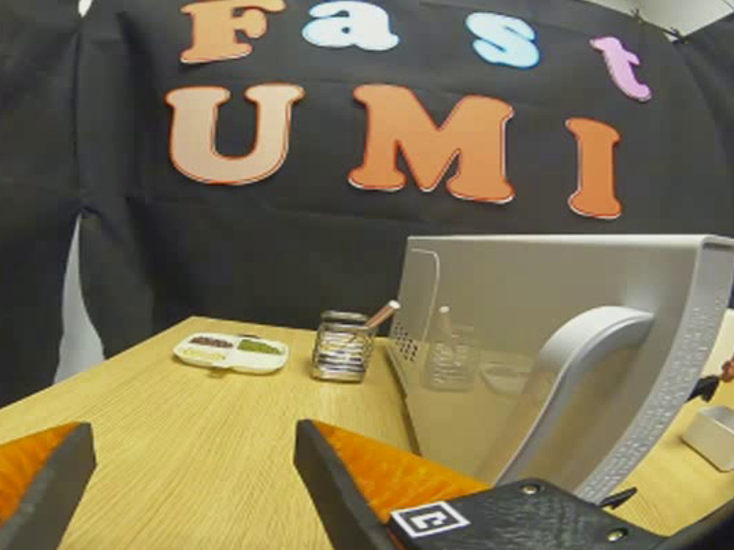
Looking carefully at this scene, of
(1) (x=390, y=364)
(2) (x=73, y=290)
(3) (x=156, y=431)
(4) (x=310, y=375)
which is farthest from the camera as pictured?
(2) (x=73, y=290)

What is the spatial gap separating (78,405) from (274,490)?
229 millimetres

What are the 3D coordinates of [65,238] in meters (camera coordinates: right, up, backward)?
(-0.709, 0.099, -0.856)

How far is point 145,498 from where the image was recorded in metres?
0.252

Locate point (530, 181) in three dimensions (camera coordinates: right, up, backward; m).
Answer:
(0.395, 0.227, -0.949)

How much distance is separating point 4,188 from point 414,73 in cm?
96.3

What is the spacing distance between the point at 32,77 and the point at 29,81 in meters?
0.016

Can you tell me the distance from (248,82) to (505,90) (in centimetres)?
62.1

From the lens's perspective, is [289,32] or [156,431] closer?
[156,431]

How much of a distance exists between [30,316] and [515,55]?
54.49 inches

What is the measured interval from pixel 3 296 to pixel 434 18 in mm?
1271

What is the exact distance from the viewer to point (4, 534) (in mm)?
53

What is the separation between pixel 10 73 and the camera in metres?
0.616

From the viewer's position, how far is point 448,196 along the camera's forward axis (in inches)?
37.69

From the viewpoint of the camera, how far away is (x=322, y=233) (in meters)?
0.956

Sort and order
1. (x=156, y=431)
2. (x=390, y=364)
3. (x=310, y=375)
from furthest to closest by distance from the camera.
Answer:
(x=390, y=364), (x=310, y=375), (x=156, y=431)

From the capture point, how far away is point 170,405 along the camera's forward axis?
16.57 inches

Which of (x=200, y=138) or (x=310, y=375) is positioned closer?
(x=310, y=375)

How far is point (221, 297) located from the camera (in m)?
0.953

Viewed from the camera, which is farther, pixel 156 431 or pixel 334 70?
pixel 334 70

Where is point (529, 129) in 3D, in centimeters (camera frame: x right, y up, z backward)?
(41.5, 36.4, -94.5)

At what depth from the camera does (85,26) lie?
2.743 ft

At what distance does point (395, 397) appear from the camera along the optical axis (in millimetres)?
581
